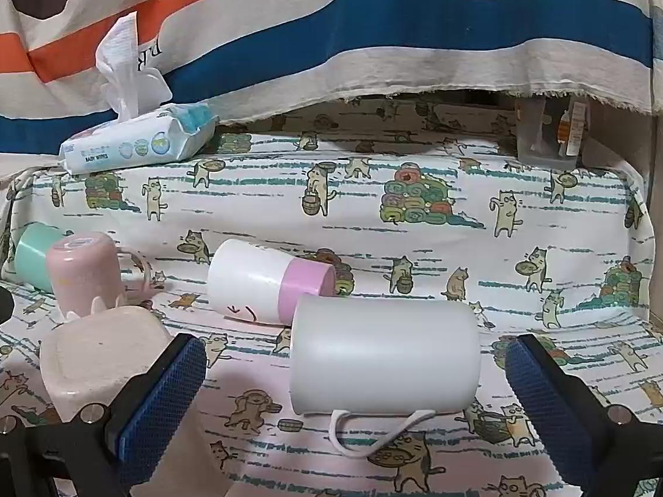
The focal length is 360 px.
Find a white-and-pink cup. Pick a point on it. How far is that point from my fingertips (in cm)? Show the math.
Where the fingertips would meet: at (359, 331), depth ≈ 12.9 cm
White-and-pink cup: at (269, 281), depth ≈ 31.2 cm
Ahead = object depth - fingertip depth = 31.2 - 12.9 = 18.3 cm
Right of the fingertips ≈ -7.8 cm
Down from the fingertips ≈ 0.7 cm
Total distance = √(ahead² + right² + down²) = √(18.3² + (-7.8)² + 0.7²) = 19.9 cm
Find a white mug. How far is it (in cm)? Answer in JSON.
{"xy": [385, 353], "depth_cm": 20.0}
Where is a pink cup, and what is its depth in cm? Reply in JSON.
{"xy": [82, 273], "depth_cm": 26.8}
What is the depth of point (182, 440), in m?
0.129
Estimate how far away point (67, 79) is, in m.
0.383
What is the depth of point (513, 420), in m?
0.214
